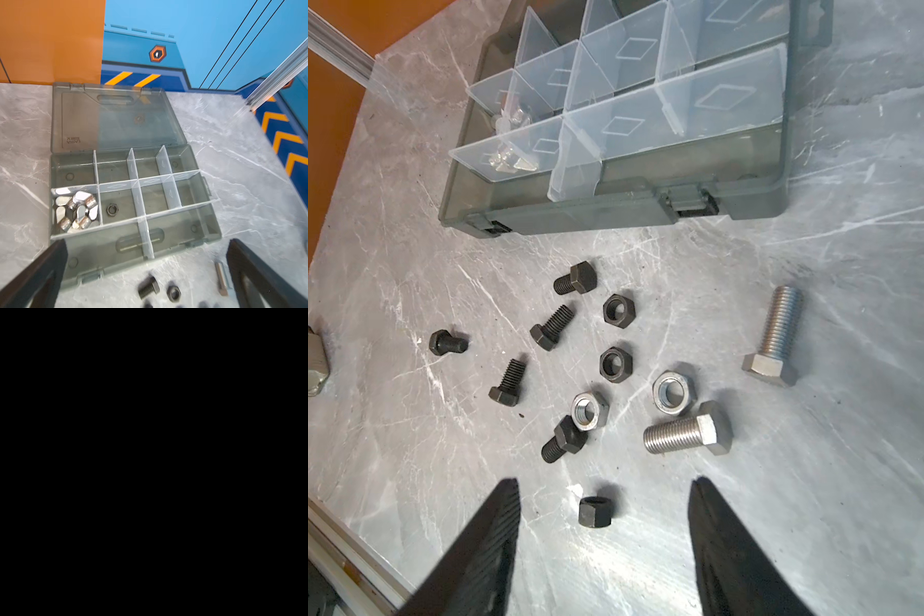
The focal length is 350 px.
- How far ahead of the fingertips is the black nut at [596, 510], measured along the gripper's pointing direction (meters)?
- 0.073 metres.
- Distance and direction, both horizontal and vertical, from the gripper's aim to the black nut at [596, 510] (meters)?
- 0.002 metres left, 0.117 metres down.
